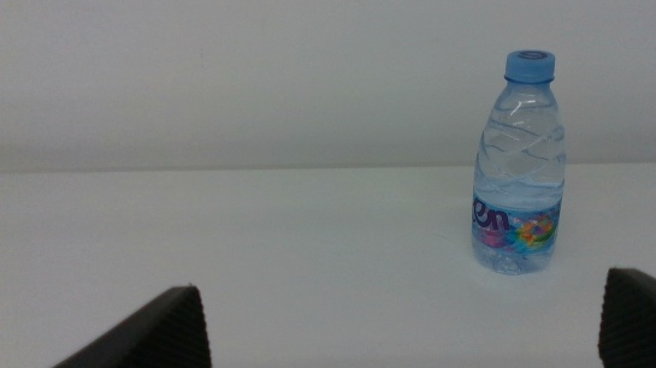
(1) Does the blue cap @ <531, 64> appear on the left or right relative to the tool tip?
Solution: right
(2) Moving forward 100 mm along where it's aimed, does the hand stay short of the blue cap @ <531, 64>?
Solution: yes
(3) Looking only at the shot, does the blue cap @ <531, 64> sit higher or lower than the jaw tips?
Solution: higher
